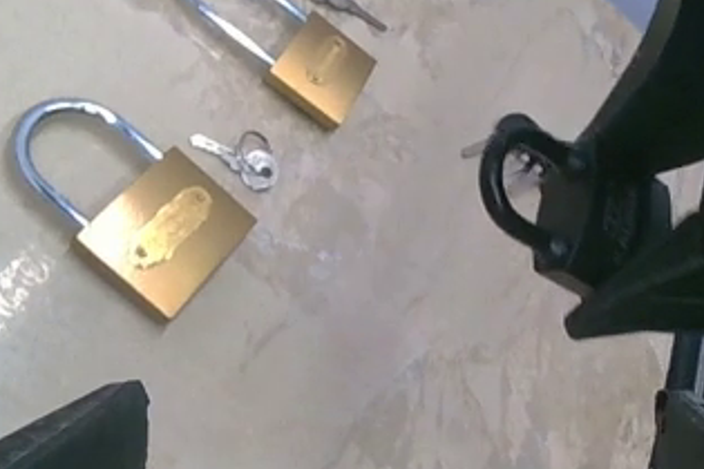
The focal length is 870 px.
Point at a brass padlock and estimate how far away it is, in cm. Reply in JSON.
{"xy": [175, 224], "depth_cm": 37.0}
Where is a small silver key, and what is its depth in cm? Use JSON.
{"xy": [249, 157], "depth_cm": 42.3}
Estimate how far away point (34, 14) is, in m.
0.386
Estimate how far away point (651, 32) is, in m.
0.303
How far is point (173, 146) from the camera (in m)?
0.385
